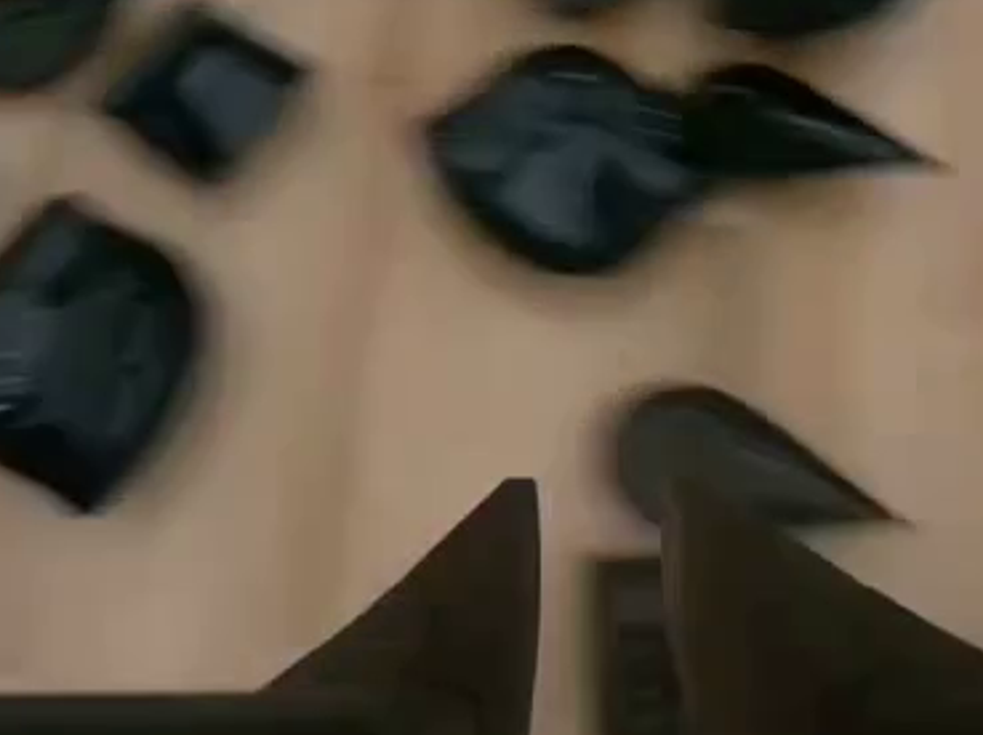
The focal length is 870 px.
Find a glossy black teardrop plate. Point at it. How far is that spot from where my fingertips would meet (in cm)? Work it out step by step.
Where the fingertips would meet: pixel (609, 512), depth ≈ 10.9 cm
Glossy black teardrop plate: pixel (81, 331), depth ≈ 27.8 cm
Forward = object depth - fingertip depth = 27.8 - 10.9 = 16.9 cm
Right of the fingertips ≈ -15.4 cm
Down from the fingertips ≈ -2.9 cm
Straight-line distance = √(forward² + right² + down²) = √(16.9² + (-15.4)² + (-2.9)²) = 23.0 cm
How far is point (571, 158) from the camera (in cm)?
30.8
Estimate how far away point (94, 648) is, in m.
0.279
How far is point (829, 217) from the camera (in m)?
0.326
